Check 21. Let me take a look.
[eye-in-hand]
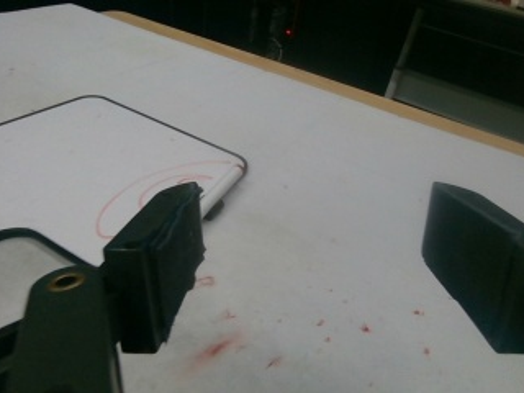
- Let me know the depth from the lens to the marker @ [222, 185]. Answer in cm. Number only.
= 28.4
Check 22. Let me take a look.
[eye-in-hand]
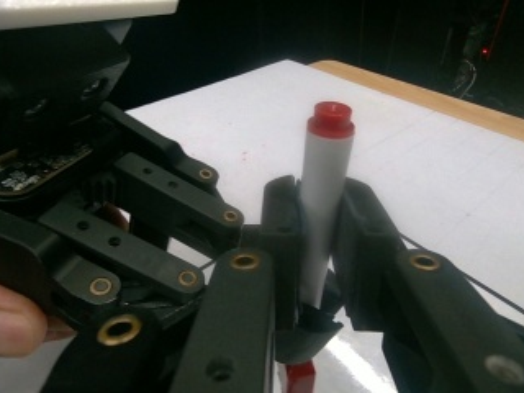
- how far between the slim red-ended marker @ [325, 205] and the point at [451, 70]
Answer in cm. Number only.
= 183.5
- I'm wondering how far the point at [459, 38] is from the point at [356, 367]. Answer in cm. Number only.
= 175.1
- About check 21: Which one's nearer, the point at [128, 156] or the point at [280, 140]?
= point at [128, 156]
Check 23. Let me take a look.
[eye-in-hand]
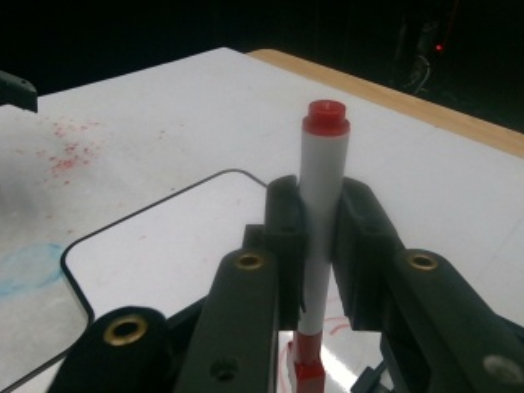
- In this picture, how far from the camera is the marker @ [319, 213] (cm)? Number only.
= 9.0
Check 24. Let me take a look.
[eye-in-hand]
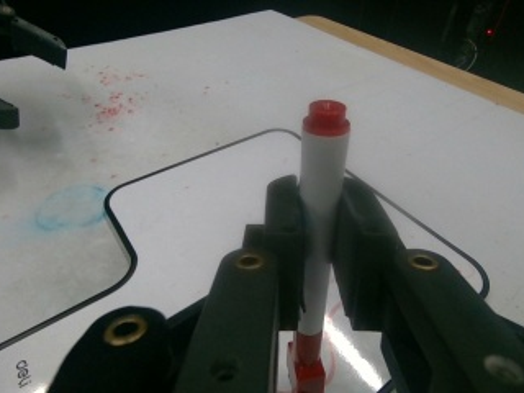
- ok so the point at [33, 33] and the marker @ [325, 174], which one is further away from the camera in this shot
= point at [33, 33]
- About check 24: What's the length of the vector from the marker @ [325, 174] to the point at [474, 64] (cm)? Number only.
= 200.9
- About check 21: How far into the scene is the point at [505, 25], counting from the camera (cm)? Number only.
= 129.3
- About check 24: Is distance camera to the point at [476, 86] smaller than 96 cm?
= yes
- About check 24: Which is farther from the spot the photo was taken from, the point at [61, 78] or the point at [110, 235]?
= point at [61, 78]
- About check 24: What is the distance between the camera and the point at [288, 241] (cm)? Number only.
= 7.6
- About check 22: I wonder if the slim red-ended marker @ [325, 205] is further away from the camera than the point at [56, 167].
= no
